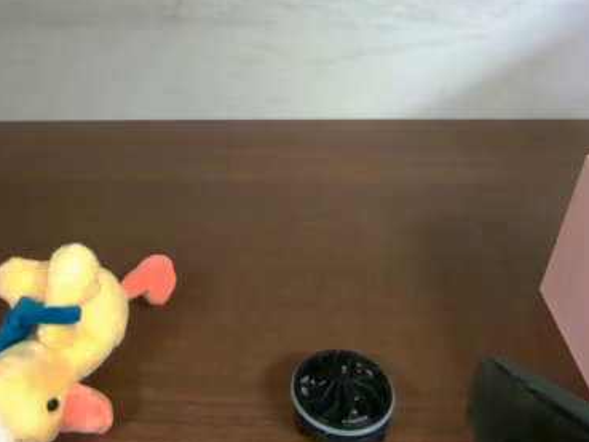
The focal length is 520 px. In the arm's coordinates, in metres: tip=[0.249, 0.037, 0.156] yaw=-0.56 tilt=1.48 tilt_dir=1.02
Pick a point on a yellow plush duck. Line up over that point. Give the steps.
Yellow plush duck: at (64, 295)
Spot straight below the gripper: below the picture
Gap right in the picture ≈ -0.094 m
Gap up in the picture ≈ 0.146 m
Picture right, in the arm's axes = (cos(yaw), sin(yaw)) = (cos(-0.56), sin(-0.56)) = (0.847, -0.531)
Picture up, in the arm's axes = (-sin(yaw), cos(yaw)) = (0.531, 0.847)
Move = gap right × picture right + gap up × picture up = -0.094 × (0.847, -0.531) + 0.146 × (0.531, 0.847) = (-0.002, 0.174) m
New position = tip + move = (0.249, 0.037) + (-0.002, 0.174) = (0.247, 0.211) m
Length of the move = √((-0.002)² + 0.174²) = 0.174 m
Lined up to begin with (within 0.02 m)? 0.174 ≥ 0.02, so no
